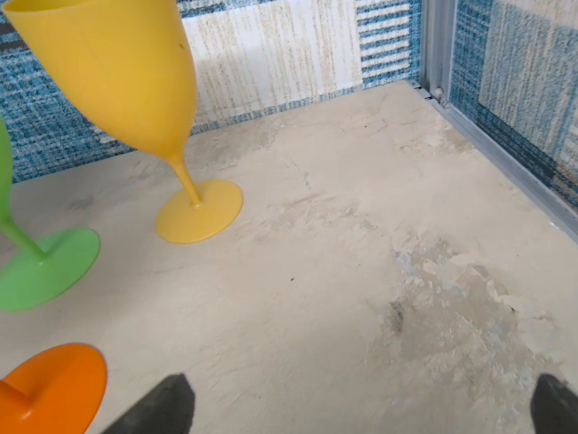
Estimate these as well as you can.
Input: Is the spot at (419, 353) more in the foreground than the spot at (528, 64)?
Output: Yes.
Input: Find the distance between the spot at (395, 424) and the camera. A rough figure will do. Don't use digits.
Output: One hundred eighty-one millimetres.
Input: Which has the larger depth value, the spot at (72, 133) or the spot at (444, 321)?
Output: The spot at (72, 133).
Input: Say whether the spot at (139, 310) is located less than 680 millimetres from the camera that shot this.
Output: Yes.
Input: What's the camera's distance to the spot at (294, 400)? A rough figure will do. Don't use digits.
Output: Two hundred four millimetres.
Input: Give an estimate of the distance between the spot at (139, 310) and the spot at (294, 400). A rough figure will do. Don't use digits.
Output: One hundred thirty-one millimetres.
